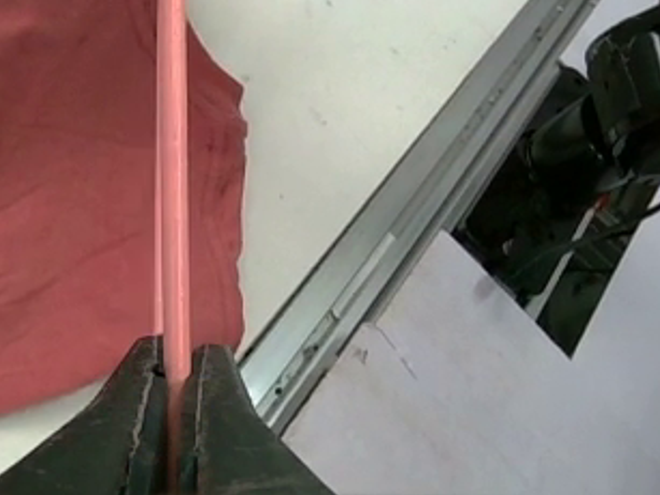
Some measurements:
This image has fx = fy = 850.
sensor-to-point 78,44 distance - 38.4 cm
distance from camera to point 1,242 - 38.6 cm
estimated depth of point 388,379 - 49.3 cm
